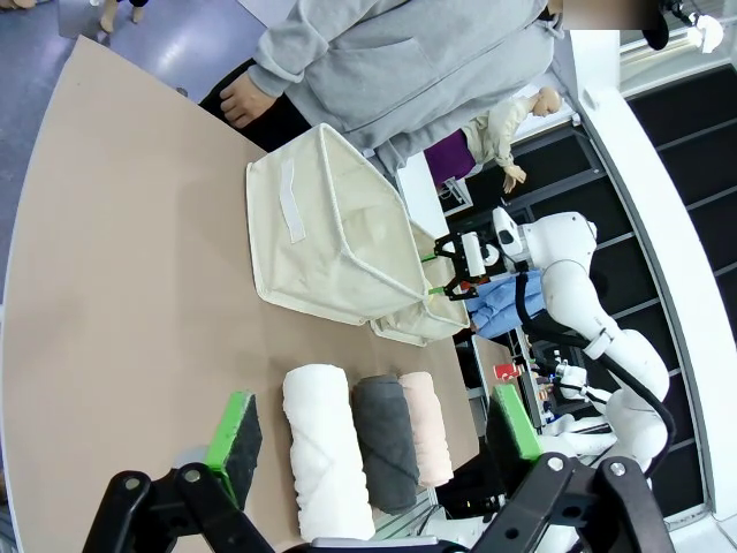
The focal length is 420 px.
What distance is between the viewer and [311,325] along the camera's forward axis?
60.1 cm

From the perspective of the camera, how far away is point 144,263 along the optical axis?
36.8cm

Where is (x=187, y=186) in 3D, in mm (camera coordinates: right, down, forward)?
(-215, -115, 458)

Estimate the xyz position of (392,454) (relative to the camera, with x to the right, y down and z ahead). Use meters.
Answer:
(0.034, 0.242, 0.556)

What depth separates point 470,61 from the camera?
69.3 cm

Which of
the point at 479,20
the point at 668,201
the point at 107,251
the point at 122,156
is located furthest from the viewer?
the point at 668,201

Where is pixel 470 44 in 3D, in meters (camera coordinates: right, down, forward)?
(0.183, -0.426, 0.647)

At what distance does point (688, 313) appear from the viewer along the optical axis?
3138mm

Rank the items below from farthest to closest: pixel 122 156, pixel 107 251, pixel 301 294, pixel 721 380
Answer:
pixel 721 380 → pixel 301 294 → pixel 122 156 → pixel 107 251

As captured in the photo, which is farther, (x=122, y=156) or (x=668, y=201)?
(x=668, y=201)

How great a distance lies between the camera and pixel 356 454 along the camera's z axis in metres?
0.463

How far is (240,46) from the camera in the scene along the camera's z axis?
2.187m

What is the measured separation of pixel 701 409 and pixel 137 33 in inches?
195.96

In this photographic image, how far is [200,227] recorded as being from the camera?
460 mm

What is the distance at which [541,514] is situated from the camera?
0.256ft

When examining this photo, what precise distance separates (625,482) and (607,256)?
447.2 centimetres

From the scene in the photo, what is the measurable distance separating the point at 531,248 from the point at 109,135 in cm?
68.6

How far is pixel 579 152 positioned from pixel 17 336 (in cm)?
475.9

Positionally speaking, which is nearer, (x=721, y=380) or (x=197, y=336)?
(x=197, y=336)

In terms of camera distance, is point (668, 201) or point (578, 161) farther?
point (578, 161)

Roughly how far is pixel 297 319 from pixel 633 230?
4222 millimetres

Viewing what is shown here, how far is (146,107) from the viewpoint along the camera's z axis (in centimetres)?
42.5

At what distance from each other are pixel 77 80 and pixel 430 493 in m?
1.180
